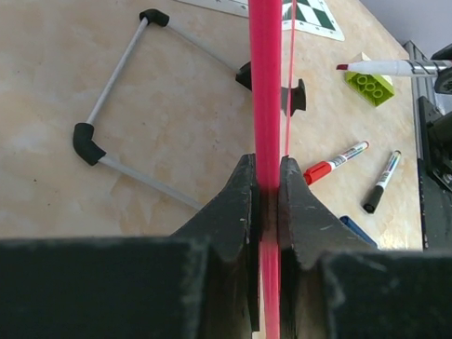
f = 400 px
> With a depth crop keeping only points closer than some threshold, which of the green block at <372, 87> or the marker at <320, 170> could be kept while the other is removed?
The marker.
> Is the green block at <372, 87> neither right of the centre nor in the exact middle of the photo?
No.
> Under the rule 'ignore the green block at <372, 87> unless it is the nearer of it and the marker at <320, 170> to the lens', is the green block at <372, 87> ignored?
Yes.
